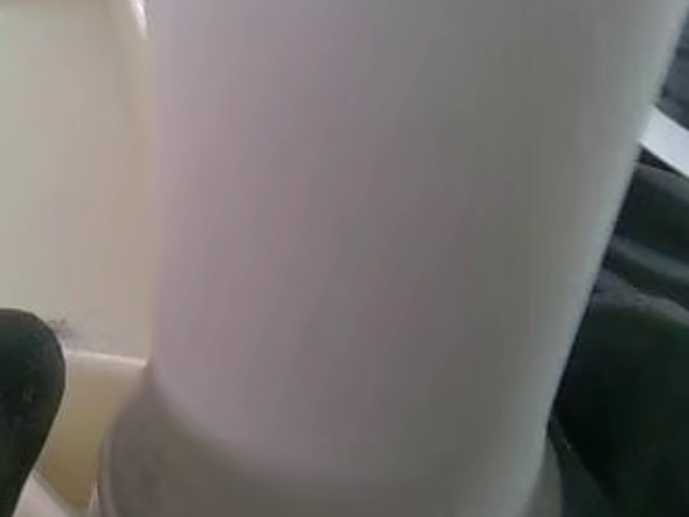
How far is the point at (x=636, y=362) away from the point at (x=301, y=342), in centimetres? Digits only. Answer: 3.5
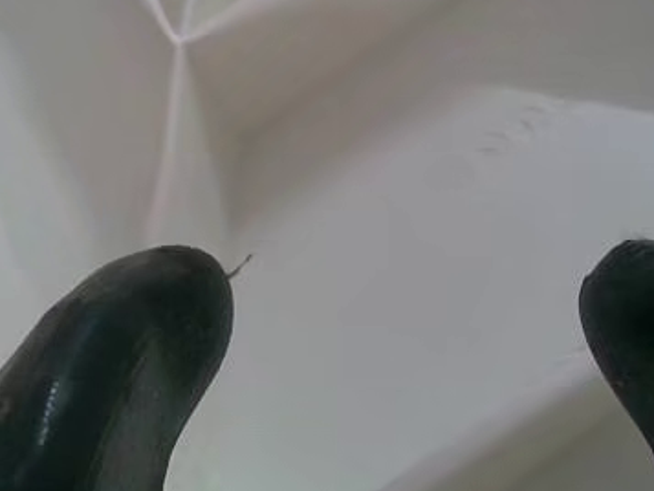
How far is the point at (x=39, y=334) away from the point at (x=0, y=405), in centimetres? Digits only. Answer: 1.1
